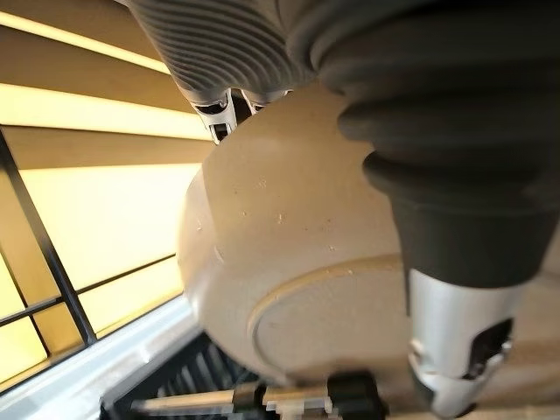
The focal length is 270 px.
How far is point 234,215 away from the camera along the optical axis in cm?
9.9

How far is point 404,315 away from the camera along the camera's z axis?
10.2 centimetres

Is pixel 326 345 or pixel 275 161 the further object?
pixel 326 345

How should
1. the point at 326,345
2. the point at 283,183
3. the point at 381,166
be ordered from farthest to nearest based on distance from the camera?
the point at 326,345, the point at 283,183, the point at 381,166

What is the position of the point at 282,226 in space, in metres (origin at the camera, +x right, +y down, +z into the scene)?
(-0.001, 0.000, 0.091)

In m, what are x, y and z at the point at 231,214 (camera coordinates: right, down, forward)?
(-0.020, -0.004, 0.099)

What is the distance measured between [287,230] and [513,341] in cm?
10.3

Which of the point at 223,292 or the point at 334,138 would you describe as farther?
the point at 223,292

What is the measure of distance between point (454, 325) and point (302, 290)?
0.05 meters

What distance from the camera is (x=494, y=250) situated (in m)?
0.06

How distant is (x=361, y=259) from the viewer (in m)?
0.09

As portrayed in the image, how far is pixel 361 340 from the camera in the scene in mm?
120

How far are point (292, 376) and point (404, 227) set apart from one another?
12.0 cm

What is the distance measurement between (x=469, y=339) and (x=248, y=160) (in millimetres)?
82

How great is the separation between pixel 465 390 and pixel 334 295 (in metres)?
0.05

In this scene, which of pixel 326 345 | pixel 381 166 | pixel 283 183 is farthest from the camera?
pixel 326 345

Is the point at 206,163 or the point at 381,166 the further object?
the point at 206,163

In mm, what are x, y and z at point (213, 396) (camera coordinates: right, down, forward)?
(-62, 147, 234)

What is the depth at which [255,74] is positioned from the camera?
94 millimetres

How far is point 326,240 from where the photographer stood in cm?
8.9

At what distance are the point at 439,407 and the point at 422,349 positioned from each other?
2.8 cm

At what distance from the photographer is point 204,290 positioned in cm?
11.5

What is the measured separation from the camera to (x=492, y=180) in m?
0.05
